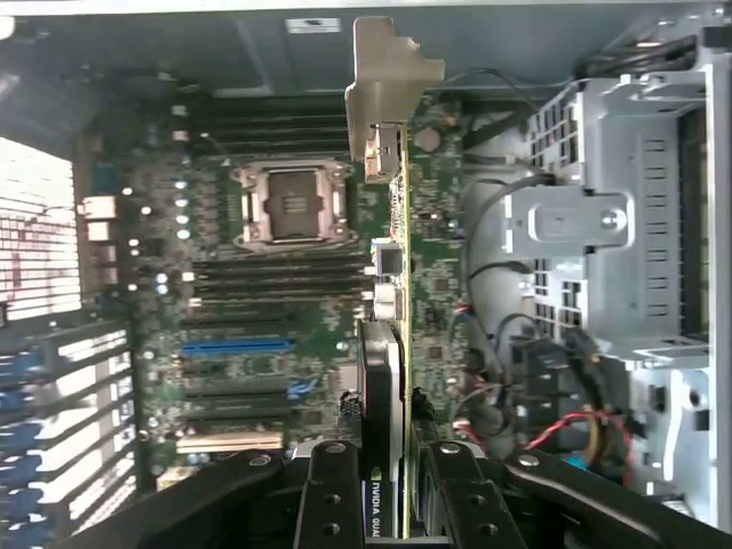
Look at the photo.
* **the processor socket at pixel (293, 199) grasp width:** 86 millimetres
